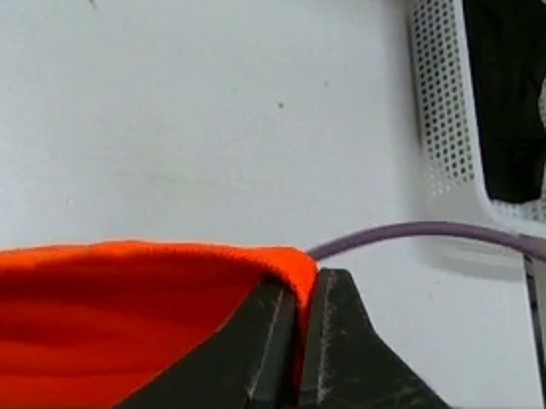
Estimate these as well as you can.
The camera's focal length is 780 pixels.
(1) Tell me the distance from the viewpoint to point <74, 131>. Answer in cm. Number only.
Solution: 63.0
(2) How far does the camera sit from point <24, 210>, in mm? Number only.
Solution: 589
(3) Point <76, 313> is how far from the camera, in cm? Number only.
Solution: 19.4
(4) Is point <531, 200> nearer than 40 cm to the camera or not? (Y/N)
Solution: N
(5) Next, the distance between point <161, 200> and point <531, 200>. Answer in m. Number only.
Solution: 0.529
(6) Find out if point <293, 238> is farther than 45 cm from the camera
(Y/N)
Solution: Y
